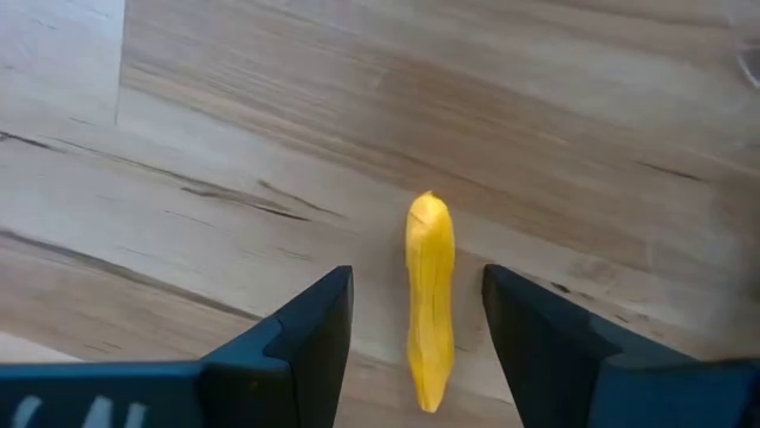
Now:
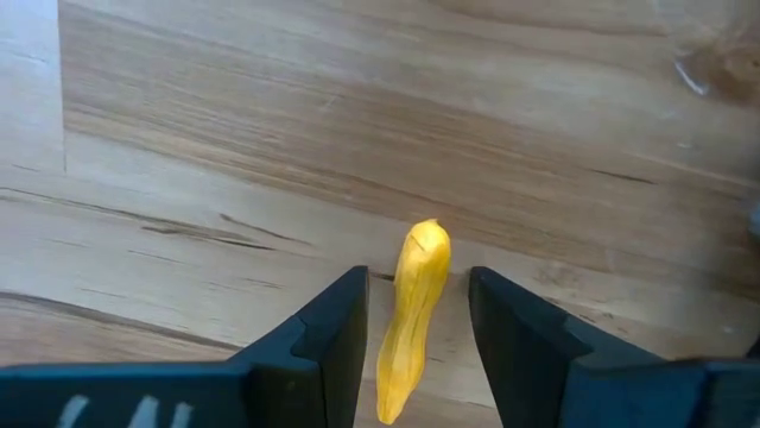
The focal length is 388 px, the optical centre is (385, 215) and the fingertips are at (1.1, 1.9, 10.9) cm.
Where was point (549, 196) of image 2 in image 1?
[593, 187]
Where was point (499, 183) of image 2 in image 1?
[544, 170]
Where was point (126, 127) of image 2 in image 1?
[178, 87]
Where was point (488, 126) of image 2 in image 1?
[539, 111]
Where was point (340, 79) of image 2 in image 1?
[396, 53]
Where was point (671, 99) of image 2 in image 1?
[729, 94]
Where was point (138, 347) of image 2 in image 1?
[163, 310]
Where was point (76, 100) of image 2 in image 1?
[134, 57]
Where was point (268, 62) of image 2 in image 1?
[328, 31]
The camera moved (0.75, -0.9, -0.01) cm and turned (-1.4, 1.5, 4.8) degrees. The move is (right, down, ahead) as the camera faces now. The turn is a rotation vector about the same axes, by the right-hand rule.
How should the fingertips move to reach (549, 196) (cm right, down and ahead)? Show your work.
Same point in image 1: (593, 187)
Lens distortion: small
With the camera's turn undone = (593, 187) rotated by (1.4, -1.5, -4.8) degrees = (577, 161)
Parallax in y = 161 - 196 = -35 px
Pixels from centre = 161 - 215 = -54 px
Depth = (focal length * move down - pixels from centre * move ahead) / parallax = (388 * (-0.9) - (-54) * (-0.01)) / (-35) = (-349.2 - 0.54) / (-35) = -349.74 / (-35) = 10.0 cm
Right of the camera = (x - centre x) * depth / focal length = (549 - 385) * 10.0 / 388 = 4.2 cm
Down from the camera = (y - centre y) * depth / focal length = (196 - 215) * 10.0 / 388 = -0.5 cm
Offset = (right, down, depth) - fingertips = (4.2, -0.5, 10.0) - (1.1, 1.9, 10.9) = (3.1, -2.4, -0.9) cm
Is that point where the fingertips would close? no
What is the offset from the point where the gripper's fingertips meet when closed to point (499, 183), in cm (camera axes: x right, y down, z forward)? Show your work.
Same point in image 1: (544, 170)
Lens distortion: small
With the camera's turn undone = (544, 170) rotated by (1.4, -1.5, -4.8) degrees = (528, 148)
Parallax in y = 148 - 183 = -35 px
Pixels from centre = 148 - 215 = -67 px
Depth = (focal length * move down - pixels from centre * move ahead) / parallax = (388 * (-0.9) - (-67) * (-0.01)) / (-35) = (-349.2 - 0.67) / (-35) = -349.87 / (-35) = 10.0 cm
Right of the camera = (x - centre x) * depth / focal length = (499 - 385) * 10.0 / 388 = 2.9 cm
Down from the camera = (y - centre y) * depth / focal length = (183 - 215) * 10.0 / 388 = -0.8 cm
Offset = (right, down, depth) - fingertips = (2.9, -0.8, 10.0) - (1.1, 1.9, 10.9) = (1.8, -2.7, -0.9) cm
Is that point where the fingertips would close? no
